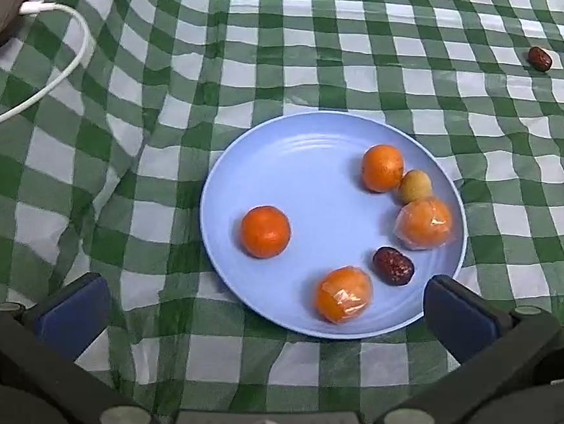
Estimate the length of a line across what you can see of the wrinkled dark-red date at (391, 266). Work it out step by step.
Actual size ≈ 3.4 cm
Edges: (372, 253), (410, 280)
Apparent size = sqrt((410 - 372)^2 + (280 - 253)^2) = 47 px
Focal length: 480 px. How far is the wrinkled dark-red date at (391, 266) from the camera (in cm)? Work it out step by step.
Distance from the camera = focal length * actual size / apparent size = 480 * 3.4 / 47 = 34.7 cm
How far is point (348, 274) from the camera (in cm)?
31.2
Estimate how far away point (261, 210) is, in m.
0.348
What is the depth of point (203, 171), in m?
0.403
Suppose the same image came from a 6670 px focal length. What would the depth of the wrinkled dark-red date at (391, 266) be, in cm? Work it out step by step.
Distance from the camera = focal length * actual size / apparent size = 6670 * 3.4 / 47 = 482.5 cm
